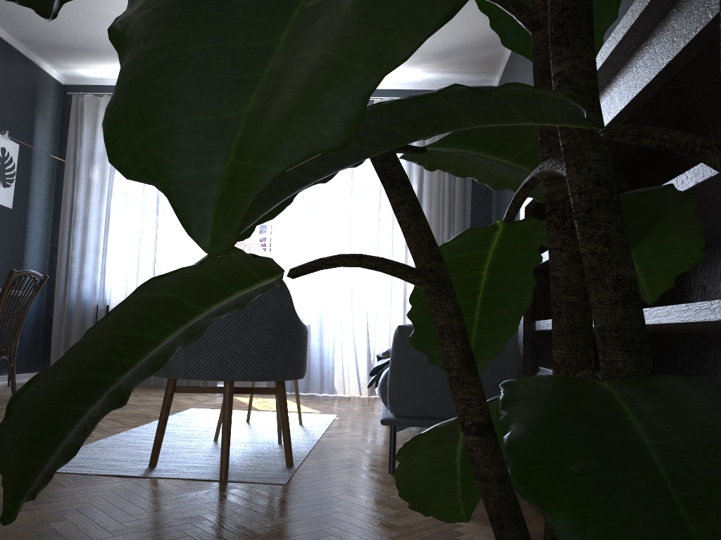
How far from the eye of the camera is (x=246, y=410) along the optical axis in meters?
4.24

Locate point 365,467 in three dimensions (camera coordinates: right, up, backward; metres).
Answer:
(0.02, -0.77, -2.57)

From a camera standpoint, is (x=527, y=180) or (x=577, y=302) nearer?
(x=577, y=302)

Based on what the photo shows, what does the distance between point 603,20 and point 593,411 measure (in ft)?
1.39

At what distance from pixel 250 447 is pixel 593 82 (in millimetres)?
2848

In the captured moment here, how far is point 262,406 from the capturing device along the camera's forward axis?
454 cm

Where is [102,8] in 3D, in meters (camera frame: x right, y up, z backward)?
(-2.00, 2.11, -4.84)

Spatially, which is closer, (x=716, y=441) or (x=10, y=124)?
(x=716, y=441)

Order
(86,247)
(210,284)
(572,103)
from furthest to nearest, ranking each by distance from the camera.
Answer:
(86,247) > (210,284) > (572,103)

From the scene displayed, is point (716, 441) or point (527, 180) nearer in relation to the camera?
point (716, 441)

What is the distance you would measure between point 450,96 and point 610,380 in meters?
0.12

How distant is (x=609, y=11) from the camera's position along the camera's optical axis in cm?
51

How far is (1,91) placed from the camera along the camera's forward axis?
5318mm

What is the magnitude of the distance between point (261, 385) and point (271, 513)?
4.07 m

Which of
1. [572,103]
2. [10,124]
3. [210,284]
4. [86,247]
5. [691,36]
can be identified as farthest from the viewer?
[86,247]

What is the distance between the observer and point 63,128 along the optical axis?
20.4 feet

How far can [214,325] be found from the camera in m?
2.28

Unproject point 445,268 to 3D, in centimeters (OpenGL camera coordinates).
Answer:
(4, 1, -32)

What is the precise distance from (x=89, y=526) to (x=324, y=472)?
969 mm

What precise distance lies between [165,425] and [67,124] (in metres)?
4.85

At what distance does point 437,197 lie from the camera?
5.73 m

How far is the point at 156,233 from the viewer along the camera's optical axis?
586 centimetres

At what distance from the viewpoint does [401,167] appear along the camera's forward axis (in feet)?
1.09
